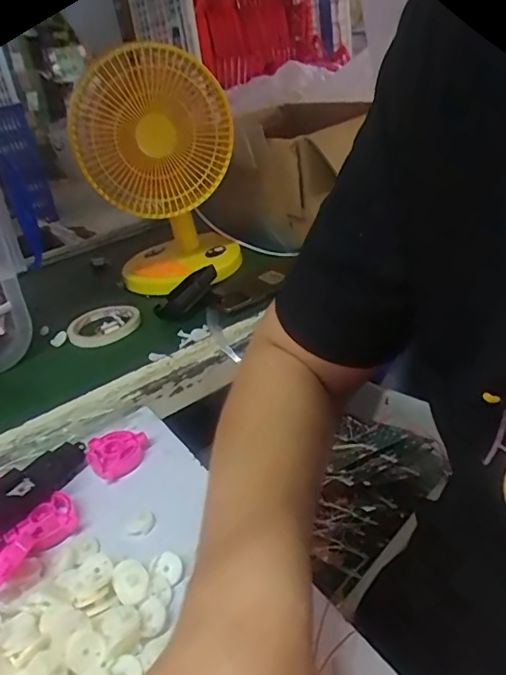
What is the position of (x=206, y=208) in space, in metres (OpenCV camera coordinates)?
(-0.070, -0.191, 0.774)

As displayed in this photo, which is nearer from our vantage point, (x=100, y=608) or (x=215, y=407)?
(x=100, y=608)

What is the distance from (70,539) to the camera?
41.6 cm

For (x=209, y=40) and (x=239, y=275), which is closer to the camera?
(x=239, y=275)

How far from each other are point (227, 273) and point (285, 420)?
1.781 feet

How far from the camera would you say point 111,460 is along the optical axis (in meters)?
0.474

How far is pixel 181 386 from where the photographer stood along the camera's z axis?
0.586 m

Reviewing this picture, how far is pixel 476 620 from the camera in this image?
1.263 ft

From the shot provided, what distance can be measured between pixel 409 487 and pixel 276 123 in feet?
2.327

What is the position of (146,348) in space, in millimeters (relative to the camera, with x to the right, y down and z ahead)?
(-147, 15, 719)

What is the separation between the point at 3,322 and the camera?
0.676 metres

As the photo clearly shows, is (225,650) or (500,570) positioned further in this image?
(500,570)

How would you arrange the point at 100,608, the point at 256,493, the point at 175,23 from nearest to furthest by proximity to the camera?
1. the point at 256,493
2. the point at 100,608
3. the point at 175,23

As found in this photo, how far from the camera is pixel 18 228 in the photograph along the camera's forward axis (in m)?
0.749

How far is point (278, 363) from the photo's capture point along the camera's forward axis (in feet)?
1.168

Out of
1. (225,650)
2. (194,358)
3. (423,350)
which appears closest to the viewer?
(225,650)

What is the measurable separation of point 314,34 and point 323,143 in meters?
1.946

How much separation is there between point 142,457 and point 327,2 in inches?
92.10

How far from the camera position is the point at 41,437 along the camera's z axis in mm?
514

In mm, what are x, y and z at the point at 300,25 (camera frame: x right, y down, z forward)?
(214, -1402, 2345)

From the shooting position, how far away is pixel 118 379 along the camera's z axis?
58.1 centimetres

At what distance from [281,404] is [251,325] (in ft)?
1.011

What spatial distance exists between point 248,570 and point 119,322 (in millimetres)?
553
